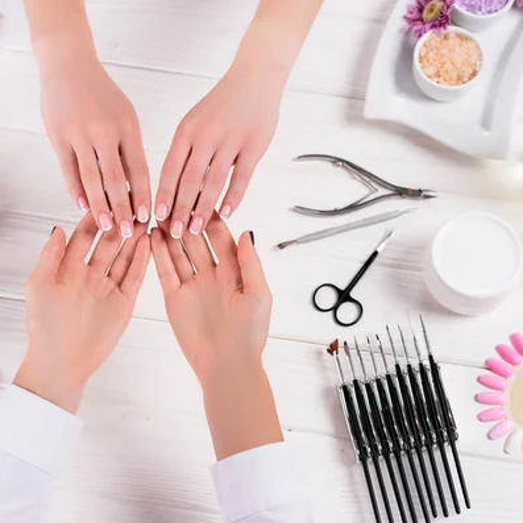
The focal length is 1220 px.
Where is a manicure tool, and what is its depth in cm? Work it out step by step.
Location: (365, 181)
Edge pixels: (294, 160), (435, 195)
Span in pixels = √((435 − 294)² + (195 − 160)²) = 145 px
Actual span ≈ 12.7 cm
Depth = focal length × actual span ÷ span in pixels = 1220 × 12.7 ÷ 145 = 106.9 cm
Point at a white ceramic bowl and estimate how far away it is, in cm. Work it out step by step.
Location: (473, 262)
Edge pixels: (444, 306), (503, 220)
Span in pixels = √((503 − 444)² + (306 − 220)²) = 104 px
Actual span ≈ 8.6 cm
Depth = focal length × actual span ÷ span in pixels = 1220 × 8.6 ÷ 104 = 100.9 cm
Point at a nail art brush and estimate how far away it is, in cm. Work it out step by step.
Location: (445, 414)
Edge pixels: (420, 315), (469, 507)
Span in pixels = √((469 − 420)² + (507 − 315)²) = 198 px
Actual span ≈ 15.9 cm
Depth = focal length × actual span ÷ span in pixels = 1220 × 15.9 ÷ 198 = 98.0 cm
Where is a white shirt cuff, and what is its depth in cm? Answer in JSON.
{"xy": [32, 430], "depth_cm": 92.4}
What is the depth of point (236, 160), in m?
1.02
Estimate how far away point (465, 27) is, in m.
1.09
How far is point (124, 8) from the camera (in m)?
1.14
